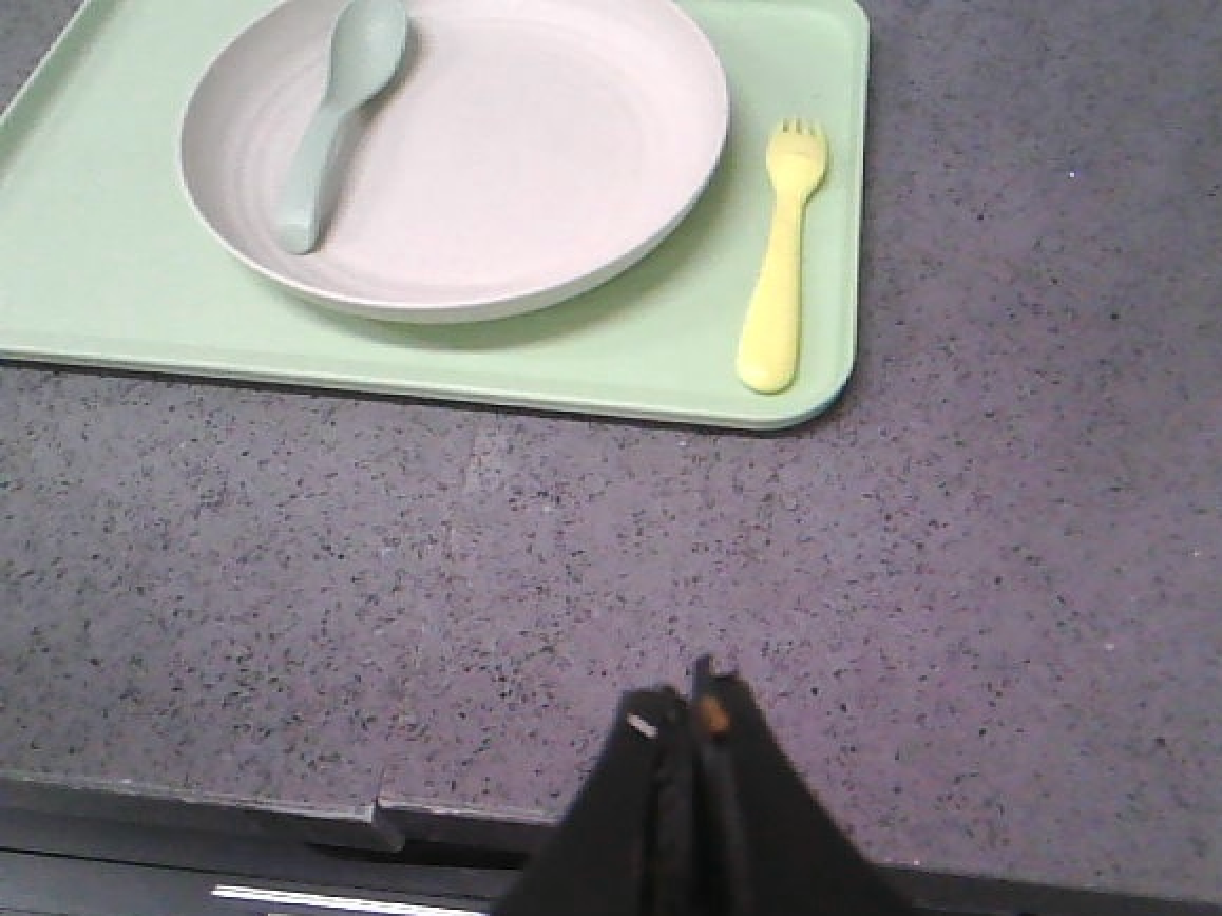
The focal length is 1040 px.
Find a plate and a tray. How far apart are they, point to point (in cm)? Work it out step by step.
Plate: pixel (545, 136), depth ≈ 45.8 cm
Tray: pixel (115, 279), depth ≈ 41.7 cm
Offset in the image plane ≈ 18.1 cm
Depth offset = 45.8 - 41.7 = 4.1 cm
Total distance = √(offset in the image plane² + depth offset²) = √(18.1² + 4.1²) = 18.6 cm
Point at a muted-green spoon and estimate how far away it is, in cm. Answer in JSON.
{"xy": [364, 53], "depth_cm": 48.1}
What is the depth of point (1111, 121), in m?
0.46
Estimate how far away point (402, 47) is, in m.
0.48
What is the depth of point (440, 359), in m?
0.39
